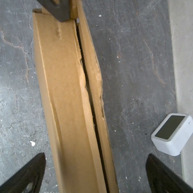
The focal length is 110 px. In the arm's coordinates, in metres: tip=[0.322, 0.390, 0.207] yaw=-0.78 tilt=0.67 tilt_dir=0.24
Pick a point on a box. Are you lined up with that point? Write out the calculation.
Box: at (64, 83)
Going straight down, the gripper lands at: (85, 148)
Offset right in the picture ≈ -0.024 m
Offset up in the picture ≈ 0.066 m
Picture right, in the arm's axes = (cos(yaw), sin(yaw)) = (cos(-0.78), sin(-0.78)) = (0.711, -0.703)
Picture up, in the arm's axes = (-sin(yaw), cos(yaw)) = (0.703, 0.711)
Move = offset right × picture right + offset up × picture up = -0.024 × (0.711, -0.703) + 0.066 × (0.703, 0.711) = (0.029, 0.064) m
Goal = tip + move = (0.322, 0.390) + (0.029, 0.064) = (0.351, 0.454) m
Distance to move = √(0.029² + 0.064²) = 0.070 m
Lined up (within 0.02 m)? 0.070 ≥ 0.02, so no
